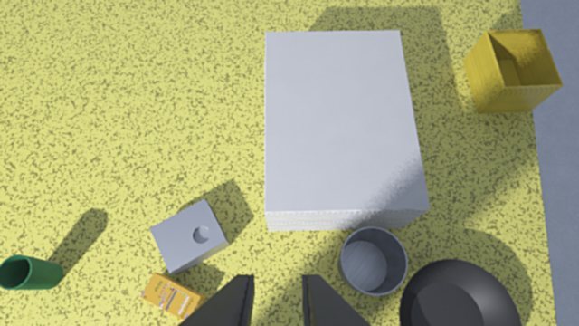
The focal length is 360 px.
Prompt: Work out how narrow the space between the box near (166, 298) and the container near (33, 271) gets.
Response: About 99 millimetres.

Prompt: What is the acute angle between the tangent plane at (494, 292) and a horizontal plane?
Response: About 58 degrees.

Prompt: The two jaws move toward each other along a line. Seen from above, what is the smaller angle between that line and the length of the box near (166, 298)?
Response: About 25 degrees.

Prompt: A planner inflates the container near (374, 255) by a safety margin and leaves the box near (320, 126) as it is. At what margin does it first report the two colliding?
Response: About 9 millimetres.

